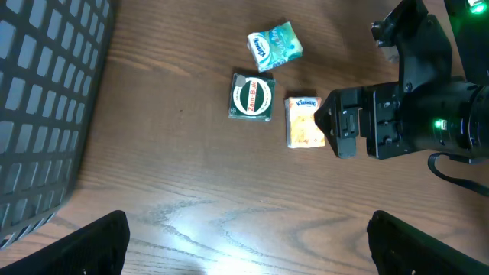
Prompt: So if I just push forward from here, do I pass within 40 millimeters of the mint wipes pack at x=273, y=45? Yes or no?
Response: no

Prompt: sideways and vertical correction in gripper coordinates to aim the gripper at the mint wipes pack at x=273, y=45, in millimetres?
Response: 40 millimeters right, 35 millimeters up

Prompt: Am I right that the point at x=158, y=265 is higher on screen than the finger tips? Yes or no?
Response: no

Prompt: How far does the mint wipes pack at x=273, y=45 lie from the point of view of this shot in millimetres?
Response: 358 millimeters

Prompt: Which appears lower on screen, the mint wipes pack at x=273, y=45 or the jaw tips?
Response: the jaw tips

